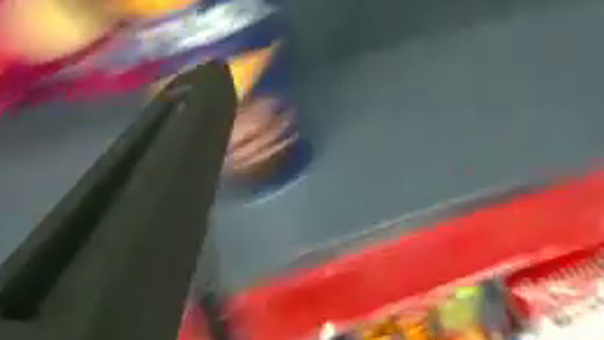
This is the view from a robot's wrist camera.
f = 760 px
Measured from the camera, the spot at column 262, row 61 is 37.6 centimeters away.
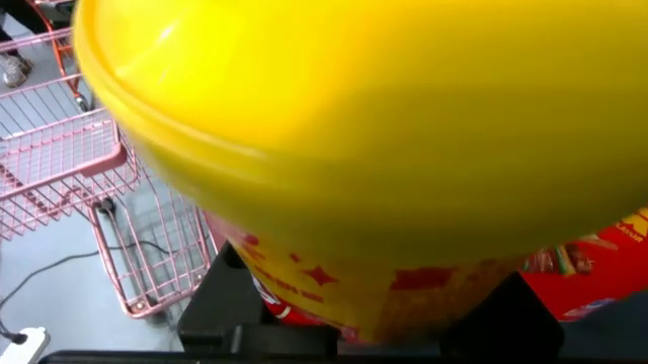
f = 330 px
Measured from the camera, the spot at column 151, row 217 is 141.4 centimeters away.
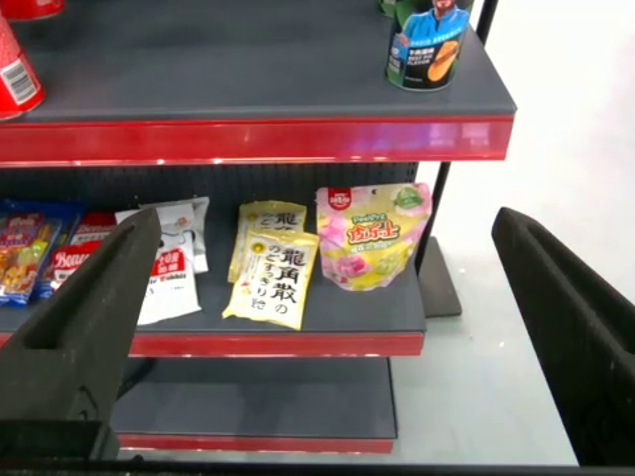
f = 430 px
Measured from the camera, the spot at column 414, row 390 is 130.6 centimeters away.
